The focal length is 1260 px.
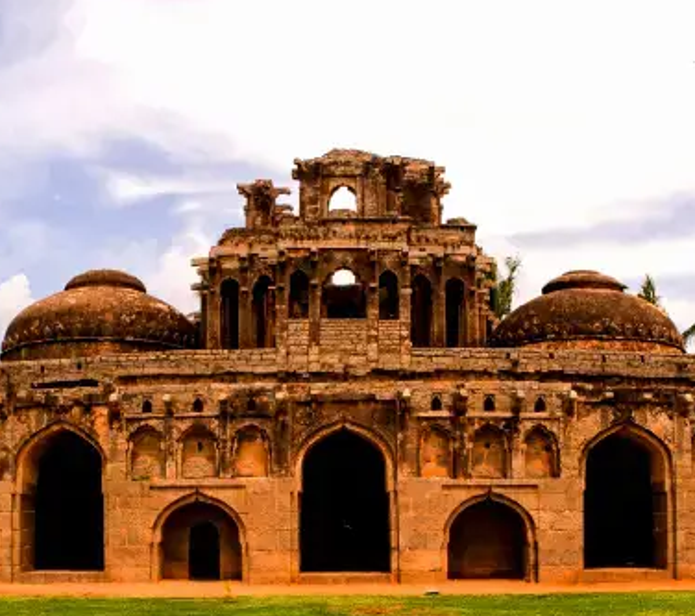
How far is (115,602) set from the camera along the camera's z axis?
28686 millimetres

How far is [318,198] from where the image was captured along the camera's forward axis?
150 feet

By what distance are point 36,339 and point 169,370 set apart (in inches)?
476

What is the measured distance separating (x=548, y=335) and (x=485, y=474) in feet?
37.3

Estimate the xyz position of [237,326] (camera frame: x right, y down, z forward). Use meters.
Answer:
(-3.90, 0.66, 44.60)

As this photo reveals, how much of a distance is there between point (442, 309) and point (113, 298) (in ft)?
39.5

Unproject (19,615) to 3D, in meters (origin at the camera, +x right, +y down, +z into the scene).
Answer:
(-6.67, 6.24, 25.65)

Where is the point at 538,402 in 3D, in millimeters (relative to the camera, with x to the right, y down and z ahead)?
(5222, 2574, 34399)

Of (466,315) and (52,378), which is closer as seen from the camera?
(52,378)

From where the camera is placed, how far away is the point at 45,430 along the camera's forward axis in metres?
35.4

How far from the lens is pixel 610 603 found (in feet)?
90.4

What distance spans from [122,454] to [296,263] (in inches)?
427

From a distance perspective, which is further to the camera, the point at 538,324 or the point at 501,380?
the point at 538,324

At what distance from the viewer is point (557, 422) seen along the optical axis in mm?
34341

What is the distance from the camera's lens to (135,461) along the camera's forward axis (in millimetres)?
34684

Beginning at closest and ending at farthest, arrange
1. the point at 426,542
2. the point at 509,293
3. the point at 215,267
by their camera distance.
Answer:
the point at 426,542 → the point at 215,267 → the point at 509,293

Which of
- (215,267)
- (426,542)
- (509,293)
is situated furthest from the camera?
(509,293)

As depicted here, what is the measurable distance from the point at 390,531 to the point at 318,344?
542 centimetres

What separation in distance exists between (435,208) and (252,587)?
18.9 meters

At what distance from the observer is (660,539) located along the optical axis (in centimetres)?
3543

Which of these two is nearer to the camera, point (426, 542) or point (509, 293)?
point (426, 542)

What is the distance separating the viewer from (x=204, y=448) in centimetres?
3440

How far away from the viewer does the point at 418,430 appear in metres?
34.0
